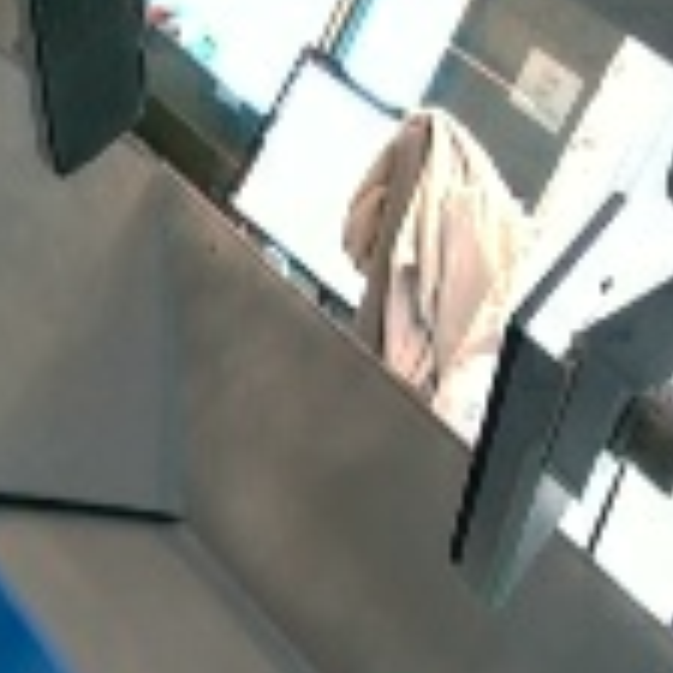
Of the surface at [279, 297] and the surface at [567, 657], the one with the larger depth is the surface at [279, 297].
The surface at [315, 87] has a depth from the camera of 293 centimetres.
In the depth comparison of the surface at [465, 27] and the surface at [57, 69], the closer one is the surface at [57, 69].
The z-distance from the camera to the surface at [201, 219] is 70 centimetres.
